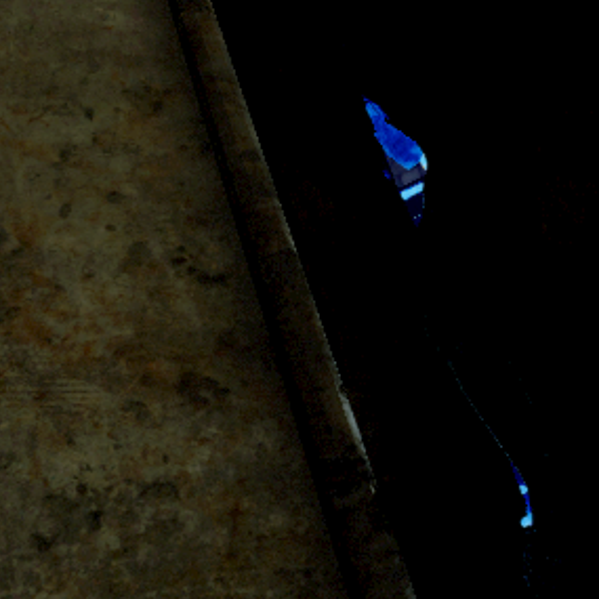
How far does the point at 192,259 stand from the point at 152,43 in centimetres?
54

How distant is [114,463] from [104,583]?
162mm

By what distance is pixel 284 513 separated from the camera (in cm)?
101

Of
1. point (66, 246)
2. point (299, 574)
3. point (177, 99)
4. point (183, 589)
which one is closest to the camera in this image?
point (183, 589)

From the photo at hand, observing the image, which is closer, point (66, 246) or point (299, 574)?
point (299, 574)

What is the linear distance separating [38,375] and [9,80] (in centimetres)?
61

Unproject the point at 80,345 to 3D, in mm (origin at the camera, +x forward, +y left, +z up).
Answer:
(1027, 348, -73)

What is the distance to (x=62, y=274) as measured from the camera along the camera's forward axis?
1.07 meters

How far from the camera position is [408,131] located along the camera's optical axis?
4.65m

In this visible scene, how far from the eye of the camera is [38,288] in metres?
1.05

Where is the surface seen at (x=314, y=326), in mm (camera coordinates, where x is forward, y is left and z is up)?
(1138, -18, -46)

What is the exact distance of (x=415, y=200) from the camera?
15.4 m

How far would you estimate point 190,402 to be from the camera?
41.0 inches

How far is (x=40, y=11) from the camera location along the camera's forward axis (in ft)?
4.39

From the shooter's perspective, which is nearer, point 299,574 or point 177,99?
point 299,574

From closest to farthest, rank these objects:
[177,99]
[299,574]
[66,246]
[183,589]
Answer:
[183,589], [299,574], [66,246], [177,99]

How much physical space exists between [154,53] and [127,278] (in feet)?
1.81

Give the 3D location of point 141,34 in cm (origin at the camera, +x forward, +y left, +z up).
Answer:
(139, 34, 56)

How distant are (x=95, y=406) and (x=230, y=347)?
241 millimetres

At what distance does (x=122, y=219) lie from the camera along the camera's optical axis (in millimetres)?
1160

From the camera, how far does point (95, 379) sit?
1008mm

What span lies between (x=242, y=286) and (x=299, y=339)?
5.7 inches
